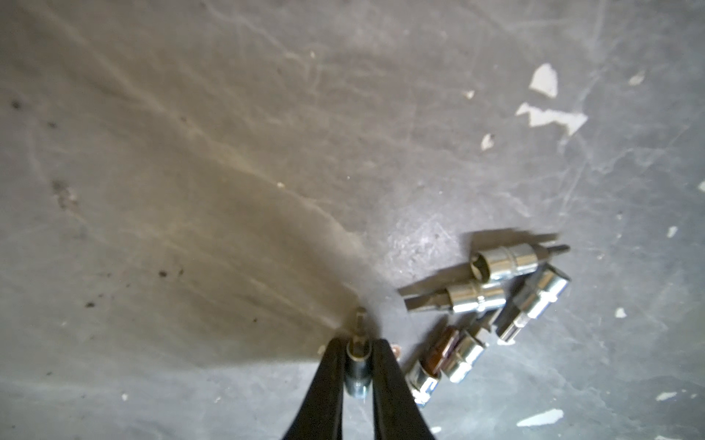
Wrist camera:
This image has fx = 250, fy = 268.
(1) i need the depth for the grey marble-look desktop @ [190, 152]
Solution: 2.6 inches
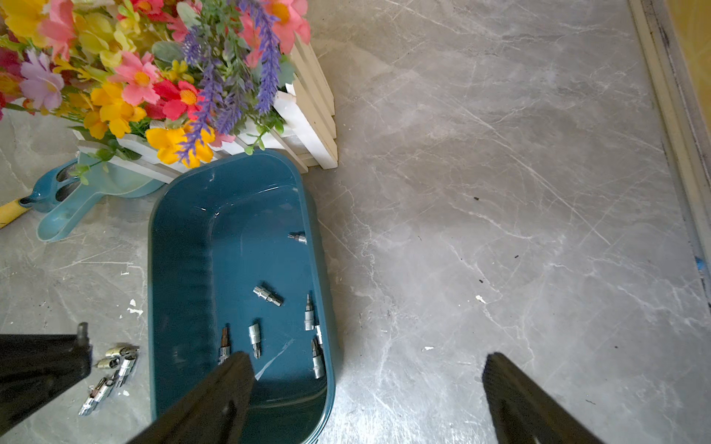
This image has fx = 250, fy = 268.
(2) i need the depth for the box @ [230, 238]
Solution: 11.9 inches
